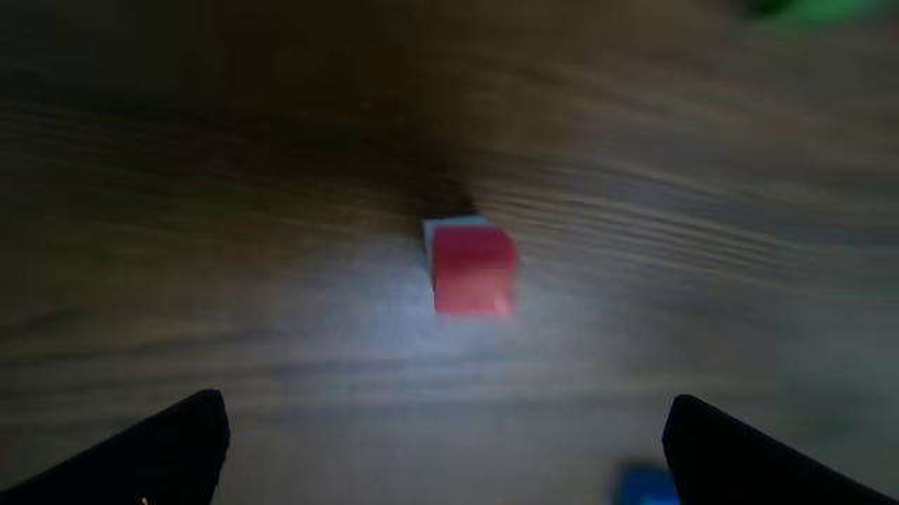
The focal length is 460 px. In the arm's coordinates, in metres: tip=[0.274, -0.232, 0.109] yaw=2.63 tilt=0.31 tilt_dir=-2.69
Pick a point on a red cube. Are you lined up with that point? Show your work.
Red cube: pixel (474, 270)
Spot straight below the gripper: (411, 276)
Error right in the image ≈ 0.018 m
Error up in the image ≈ 0.018 m
Image right, in the arm's axes = (cos(yaw), sin(yaw)) = (cos(2.63), sin(2.63)) = (-0.872, 0.490)
Image up, in the arm's axes = (-sin(yaw), cos(yaw)) = (-0.490, -0.872)
Move = error right × image right + error up × image up = 0.018 × (-0.872, 0.490) + 0.018 × (-0.490, -0.872) = (-0.025, -0.007) m
Target = tip + move = (0.274, -0.232) + (-0.025, -0.007) = (0.249, -0.239) m
Distance to move = √((-0.025)² + (-0.007)²) = 0.026 m
Lined up (within 0.02 m)? 0.026 ≥ 0.02, so no
